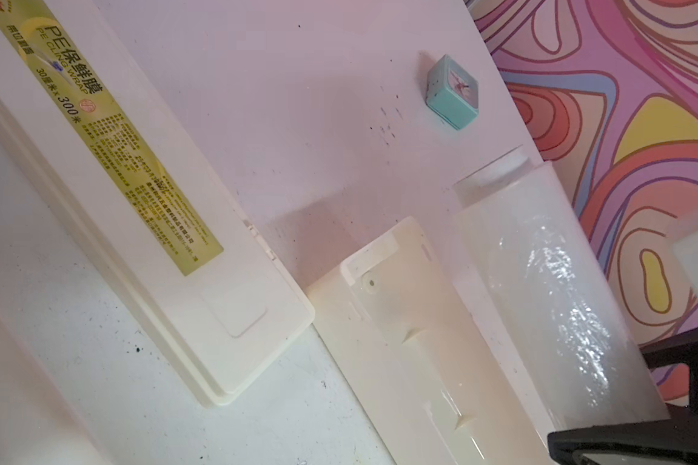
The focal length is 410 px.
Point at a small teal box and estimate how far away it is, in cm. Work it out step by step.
Location: (450, 94)
Edges: (429, 72), (476, 115)
Apparent span = √((476 - 429)² + (115 - 72)²) = 64 px
True span ≈ 7.3 cm
Depth = focal length × true span / apparent span = 410 × 7.3 / 64 = 46.8 cm
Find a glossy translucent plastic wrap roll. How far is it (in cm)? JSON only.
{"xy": [523, 236], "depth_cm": 21.1}
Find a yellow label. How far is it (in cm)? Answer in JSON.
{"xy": [34, 31], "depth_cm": 24.6}
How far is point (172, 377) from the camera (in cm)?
24.2
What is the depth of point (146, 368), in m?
0.236
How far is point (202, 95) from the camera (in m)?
0.311
